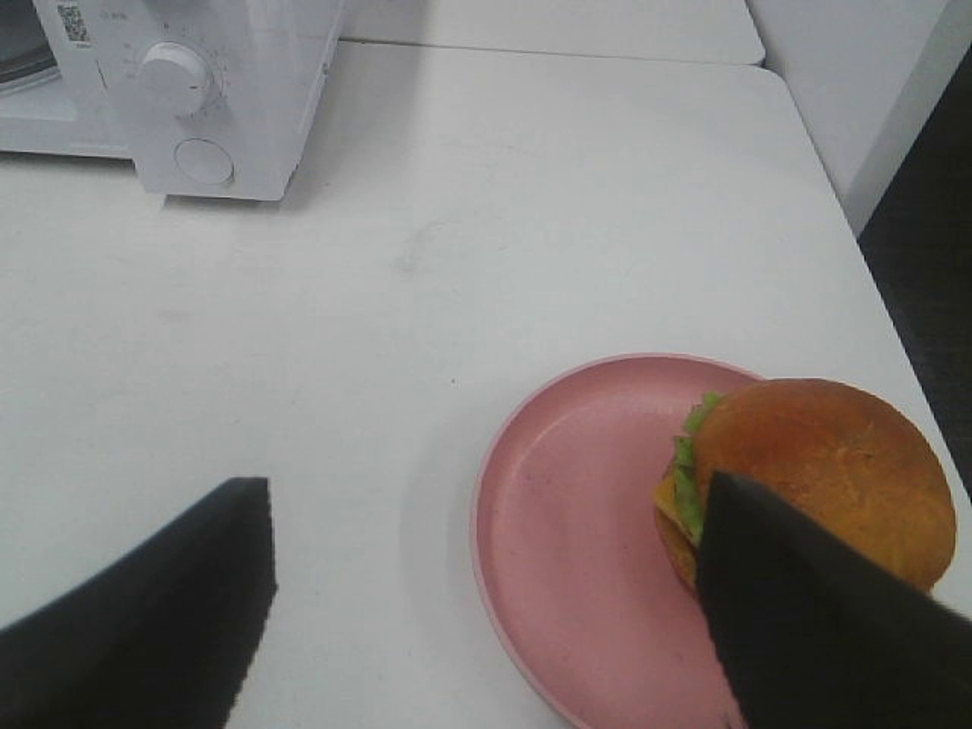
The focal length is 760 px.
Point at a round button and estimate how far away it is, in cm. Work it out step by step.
Pixel: (204, 158)
Endpoints: (176, 158), (233, 165)
Apparent span = √((233 - 176)² + (165 - 158)²) = 57 px
True span ≈ 3.6 cm
Distance from the camera = focal length × true span / apparent span = 760 × 3.6 / 57 = 48.0 cm
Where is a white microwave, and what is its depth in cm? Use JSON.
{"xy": [228, 93], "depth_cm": 45.1}
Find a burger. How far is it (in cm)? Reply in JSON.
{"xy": [813, 477], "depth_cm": 26.9}
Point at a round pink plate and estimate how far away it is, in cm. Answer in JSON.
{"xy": [570, 515], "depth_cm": 37.6}
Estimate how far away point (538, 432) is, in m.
0.40
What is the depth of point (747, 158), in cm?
59.9
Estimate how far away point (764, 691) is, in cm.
9.9
